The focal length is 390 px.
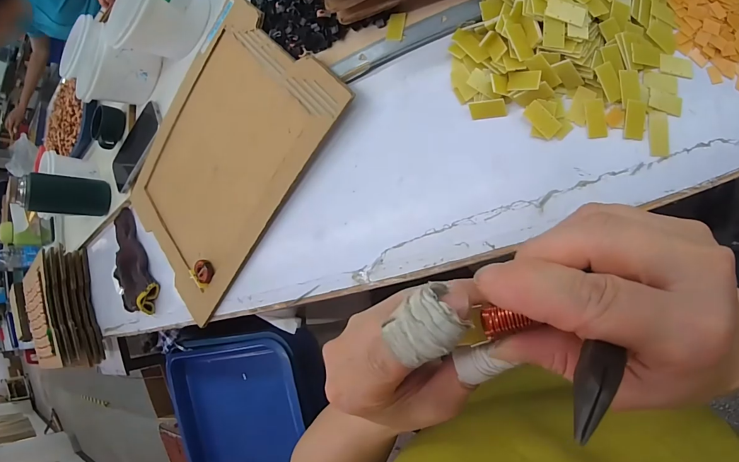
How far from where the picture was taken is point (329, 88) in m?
0.329

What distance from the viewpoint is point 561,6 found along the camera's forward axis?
0.210m

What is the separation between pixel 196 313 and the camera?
457mm

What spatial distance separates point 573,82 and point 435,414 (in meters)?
0.241

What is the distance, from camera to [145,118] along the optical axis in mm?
514

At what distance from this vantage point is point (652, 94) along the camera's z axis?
0.214 m

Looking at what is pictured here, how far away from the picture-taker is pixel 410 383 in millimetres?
164

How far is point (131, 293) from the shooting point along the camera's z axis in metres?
0.551

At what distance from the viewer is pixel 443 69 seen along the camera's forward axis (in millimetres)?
298

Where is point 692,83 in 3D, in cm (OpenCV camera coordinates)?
(23.8, -10.8, 19.7)

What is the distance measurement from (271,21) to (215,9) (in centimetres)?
15.6

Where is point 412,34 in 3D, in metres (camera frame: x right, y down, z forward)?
(0.034, -0.170, 0.303)

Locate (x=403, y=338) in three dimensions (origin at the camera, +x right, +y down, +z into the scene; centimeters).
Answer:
(1.1, 3.7, 12.9)

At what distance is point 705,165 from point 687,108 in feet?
0.145

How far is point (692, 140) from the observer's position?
0.202 metres
